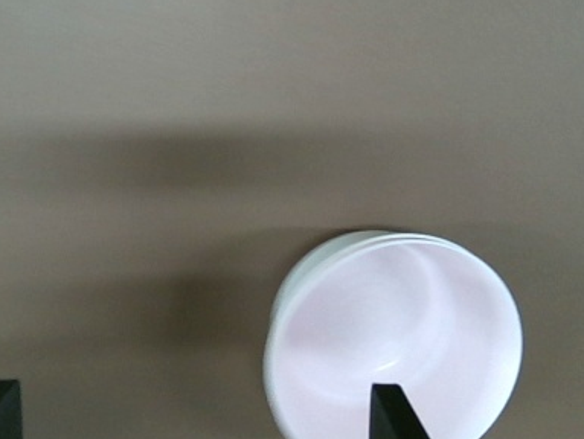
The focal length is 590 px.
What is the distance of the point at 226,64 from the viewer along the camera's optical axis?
28.2 centimetres

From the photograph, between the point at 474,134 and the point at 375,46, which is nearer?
the point at 375,46

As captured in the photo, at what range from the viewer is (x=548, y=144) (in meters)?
0.333

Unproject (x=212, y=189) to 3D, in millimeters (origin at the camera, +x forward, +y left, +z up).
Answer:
(298, 41, 15)

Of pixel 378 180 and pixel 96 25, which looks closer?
pixel 96 25

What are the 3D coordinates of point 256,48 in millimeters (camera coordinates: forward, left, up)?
(283, 17, 84)

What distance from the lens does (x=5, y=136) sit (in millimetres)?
268

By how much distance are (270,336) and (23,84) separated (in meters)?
0.168

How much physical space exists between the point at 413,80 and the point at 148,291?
176 mm

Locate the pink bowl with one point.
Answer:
(394,374)

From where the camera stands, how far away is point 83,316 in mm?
302

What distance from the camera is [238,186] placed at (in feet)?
0.987

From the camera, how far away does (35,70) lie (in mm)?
263

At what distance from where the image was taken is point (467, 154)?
324 millimetres

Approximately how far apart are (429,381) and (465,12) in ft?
0.651

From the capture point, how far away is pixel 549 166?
1.108 ft

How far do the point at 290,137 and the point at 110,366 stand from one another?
0.154m

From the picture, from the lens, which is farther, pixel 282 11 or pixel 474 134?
pixel 474 134
